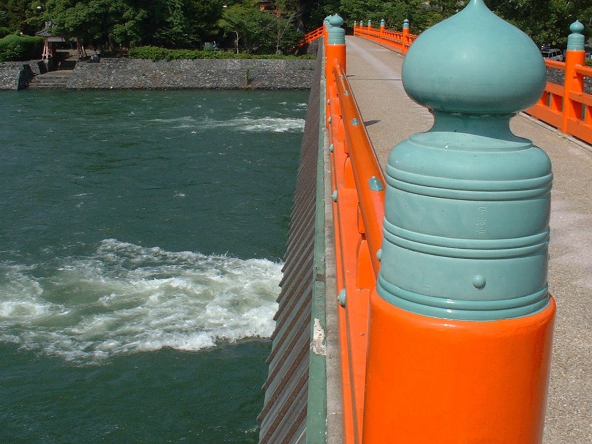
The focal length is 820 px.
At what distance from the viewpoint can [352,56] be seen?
30.7m

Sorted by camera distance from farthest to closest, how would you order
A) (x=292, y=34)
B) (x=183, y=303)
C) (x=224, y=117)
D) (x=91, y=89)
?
(x=292, y=34)
(x=91, y=89)
(x=224, y=117)
(x=183, y=303)

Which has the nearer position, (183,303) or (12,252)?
(183,303)

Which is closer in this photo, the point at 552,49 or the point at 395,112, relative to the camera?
the point at 395,112

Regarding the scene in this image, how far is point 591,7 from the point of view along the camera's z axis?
2006 inches

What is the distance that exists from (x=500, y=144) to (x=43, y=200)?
20.2 metres

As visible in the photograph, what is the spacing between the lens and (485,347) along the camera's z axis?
161 centimetres

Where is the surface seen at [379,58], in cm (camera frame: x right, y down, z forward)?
(294, -575, 2902)

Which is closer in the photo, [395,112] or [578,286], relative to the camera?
[578,286]

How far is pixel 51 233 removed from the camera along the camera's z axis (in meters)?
17.5

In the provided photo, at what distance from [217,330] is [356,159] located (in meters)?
8.70

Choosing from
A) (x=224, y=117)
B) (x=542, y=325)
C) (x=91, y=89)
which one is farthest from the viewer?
(x=91, y=89)

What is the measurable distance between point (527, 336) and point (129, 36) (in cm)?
5485

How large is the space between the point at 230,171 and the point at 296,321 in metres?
18.2

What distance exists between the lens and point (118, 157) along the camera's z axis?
88.9 feet

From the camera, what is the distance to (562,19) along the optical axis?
50040 millimetres

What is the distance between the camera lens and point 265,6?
73.0 metres

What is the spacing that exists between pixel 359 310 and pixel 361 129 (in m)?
1.29

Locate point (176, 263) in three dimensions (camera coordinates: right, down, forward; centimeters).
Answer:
(-221, 78, 1522)

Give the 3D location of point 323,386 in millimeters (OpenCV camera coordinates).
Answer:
(120, 722, 3608)

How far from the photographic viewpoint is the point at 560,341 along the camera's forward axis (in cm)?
431

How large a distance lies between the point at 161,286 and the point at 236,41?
162ft

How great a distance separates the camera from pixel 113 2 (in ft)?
172
